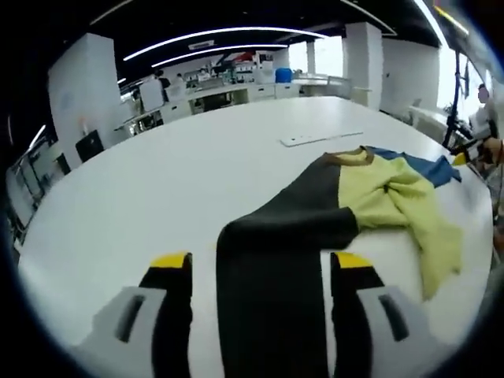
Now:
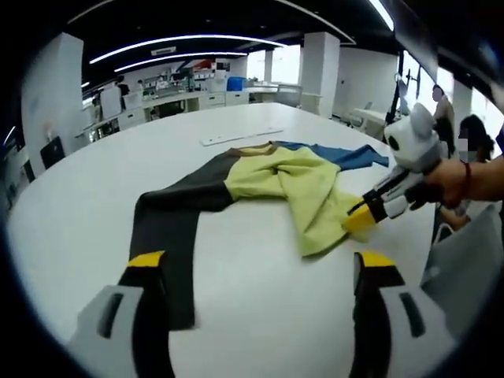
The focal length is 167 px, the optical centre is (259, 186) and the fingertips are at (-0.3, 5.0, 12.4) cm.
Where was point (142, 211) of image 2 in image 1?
[232, 249]
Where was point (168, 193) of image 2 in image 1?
[279, 224]
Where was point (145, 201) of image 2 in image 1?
[236, 233]
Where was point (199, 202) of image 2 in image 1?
[324, 238]
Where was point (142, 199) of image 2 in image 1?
[230, 231]
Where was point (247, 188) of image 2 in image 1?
[376, 217]
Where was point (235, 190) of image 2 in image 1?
[363, 220]
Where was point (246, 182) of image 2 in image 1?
[368, 207]
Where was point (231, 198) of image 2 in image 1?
[357, 231]
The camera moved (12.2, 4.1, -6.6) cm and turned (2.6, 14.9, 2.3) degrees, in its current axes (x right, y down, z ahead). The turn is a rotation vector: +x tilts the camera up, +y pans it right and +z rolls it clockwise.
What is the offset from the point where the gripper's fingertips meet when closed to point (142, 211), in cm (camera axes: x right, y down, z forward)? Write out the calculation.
Match in image 1: (232, 249)
Lens distortion: significant, but it mostly cancels in the depth
With the camera's turn undone = (232, 249) rotated by (-2.6, -14.9, -2.3) degrees = (186, 265)
Disparity in y = 265 - 211 = 54 px
Pixels from centre = 265 - 186 = 79 px
Depth = (focal length × move down - pixels from centre × move ahead) / disparity = (167 × 4.1 - 79 × (-6.6)) / 54 = (684.7 - (-521.4)) / 54 = 1206.1 / 54 = 22.3 cm
Right of the camera ≈ -19.2 cm
Down from the camera ≈ 4.2 cm
Offset = (right, down, depth) - fingertips = (-19.2, 4.2, 22.3) - (-0.3, 5.0, 12.4) = (-18.9, -0.8, 9.9) cm
Would closing now pinch that exact spot? no
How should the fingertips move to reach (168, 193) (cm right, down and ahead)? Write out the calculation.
Match in image 1: (279, 224)
Lens distortion: too large to triangulate
Estimated depth ≈ 24.1 cm
Right of the camera ≈ -14.8 cm
Down from the camera ≈ 1.2 cm
Offset = (right, down, depth) - fingertips = (-14.8, 1.2, 24.1) - (-0.3, 5.0, 12.4) = (-14.5, -3.8, 11.7) cm
Would closing now pinch that exact spot? no
